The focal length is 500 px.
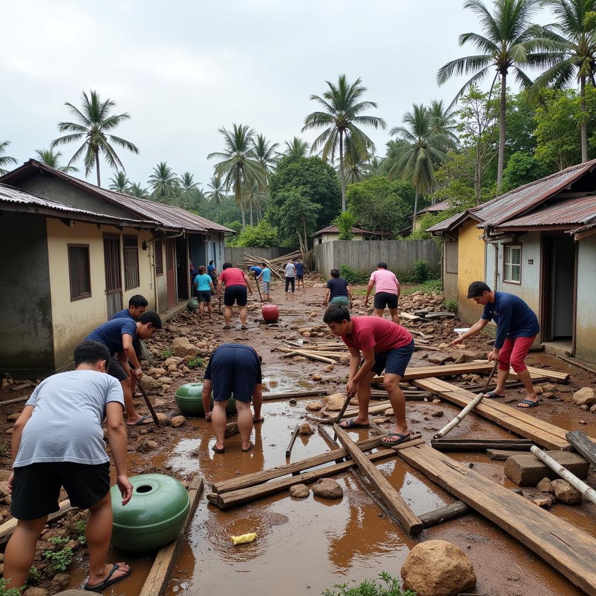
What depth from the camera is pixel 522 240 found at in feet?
35.4

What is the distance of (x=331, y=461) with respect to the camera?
5320mm

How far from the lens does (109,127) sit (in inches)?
1420

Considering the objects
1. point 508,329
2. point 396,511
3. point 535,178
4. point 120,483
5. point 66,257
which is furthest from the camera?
point 535,178

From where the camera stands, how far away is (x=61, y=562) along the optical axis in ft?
11.6

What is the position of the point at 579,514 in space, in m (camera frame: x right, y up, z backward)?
(2.36, -1.81, -4.15)

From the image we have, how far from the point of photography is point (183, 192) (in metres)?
67.0

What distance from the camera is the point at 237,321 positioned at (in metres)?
15.9

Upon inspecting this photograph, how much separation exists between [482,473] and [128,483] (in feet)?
11.3

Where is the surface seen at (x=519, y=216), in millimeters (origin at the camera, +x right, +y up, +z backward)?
(4732, 1735, -10602)

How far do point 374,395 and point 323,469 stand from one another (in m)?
2.74

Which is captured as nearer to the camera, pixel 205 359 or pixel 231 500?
pixel 231 500

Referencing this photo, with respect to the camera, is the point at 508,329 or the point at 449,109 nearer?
the point at 508,329

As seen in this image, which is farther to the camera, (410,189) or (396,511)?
(410,189)

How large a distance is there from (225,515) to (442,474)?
6.72 feet

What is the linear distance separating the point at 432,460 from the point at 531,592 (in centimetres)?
186

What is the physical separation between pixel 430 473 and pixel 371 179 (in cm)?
3002

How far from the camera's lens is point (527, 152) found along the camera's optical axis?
28.8 metres

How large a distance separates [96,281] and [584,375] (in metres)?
9.30

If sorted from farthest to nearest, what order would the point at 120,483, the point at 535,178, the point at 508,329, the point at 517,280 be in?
the point at 535,178 → the point at 517,280 → the point at 508,329 → the point at 120,483

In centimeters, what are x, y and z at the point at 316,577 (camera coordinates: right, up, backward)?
(13, -196, -349)

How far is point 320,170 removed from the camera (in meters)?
37.2

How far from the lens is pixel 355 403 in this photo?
7203 millimetres
